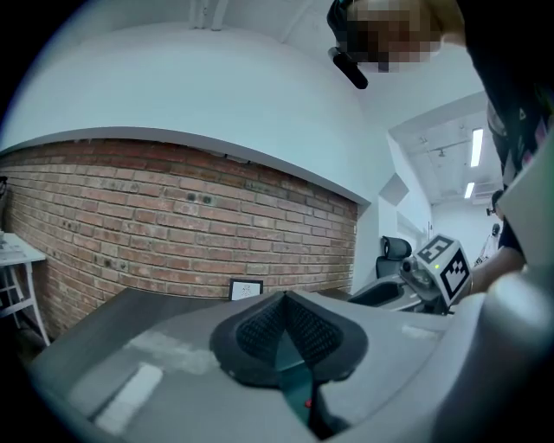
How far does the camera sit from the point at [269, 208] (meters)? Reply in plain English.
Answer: In camera coordinates, the point at [269, 208] has a depth of 0.654m.
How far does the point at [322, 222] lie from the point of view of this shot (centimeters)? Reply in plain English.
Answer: The point at [322, 222] lies at roughly 80.4cm from the camera.
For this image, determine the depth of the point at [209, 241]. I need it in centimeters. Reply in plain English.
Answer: The point at [209, 241] appears at a camera distance of 52.2cm.
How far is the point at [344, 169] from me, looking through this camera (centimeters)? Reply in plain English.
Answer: The z-distance from the camera to the point at [344, 169] is 74.4cm.
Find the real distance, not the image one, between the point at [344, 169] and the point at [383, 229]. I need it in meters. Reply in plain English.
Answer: A string stretched from the point at [344, 169] to the point at [383, 229] would measure 0.552m.
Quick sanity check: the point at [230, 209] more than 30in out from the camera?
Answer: No.
